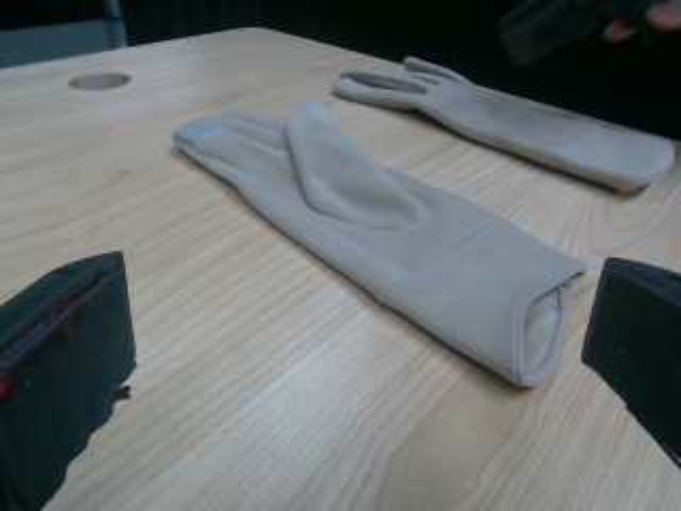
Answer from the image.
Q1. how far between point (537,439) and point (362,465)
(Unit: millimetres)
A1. About 56 millimetres apart.

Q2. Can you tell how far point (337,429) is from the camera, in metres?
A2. 0.14 metres.

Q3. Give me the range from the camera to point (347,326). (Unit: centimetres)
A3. It's 18 centimetres away.

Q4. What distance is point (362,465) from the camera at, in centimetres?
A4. Roughly 13 centimetres from the viewpoint.

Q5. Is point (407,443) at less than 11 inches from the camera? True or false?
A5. true

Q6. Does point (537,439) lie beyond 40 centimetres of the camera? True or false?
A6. false

